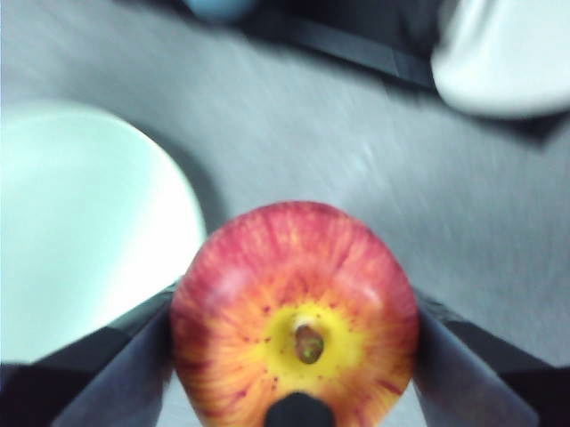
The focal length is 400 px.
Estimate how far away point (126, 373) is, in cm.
8.9
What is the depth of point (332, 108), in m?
0.267
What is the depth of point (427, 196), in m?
0.245
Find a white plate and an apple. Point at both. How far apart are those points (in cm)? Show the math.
White plate: at (103, 221), depth ~ 26.0 cm
Apple: at (294, 302), depth ~ 9.4 cm
Difference across the image ~ 12.3 cm
Depth difference = 26.0 - 9.4 = 16.6 cm
Straight-line distance = sqrt(difference across the image**2 + depth difference**2) = sqrt(12.3**2 + 16.6**2) = 20.7 cm
